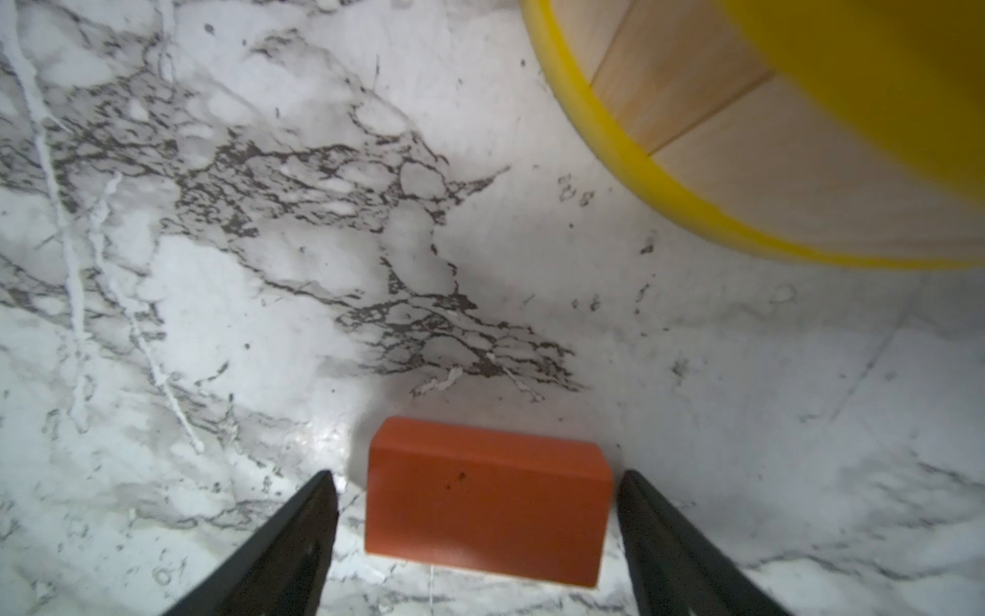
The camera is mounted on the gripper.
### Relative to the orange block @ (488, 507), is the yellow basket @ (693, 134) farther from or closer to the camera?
Closer.

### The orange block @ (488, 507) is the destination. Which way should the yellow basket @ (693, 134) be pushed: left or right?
Left.

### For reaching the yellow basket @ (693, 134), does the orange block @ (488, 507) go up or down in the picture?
Up.

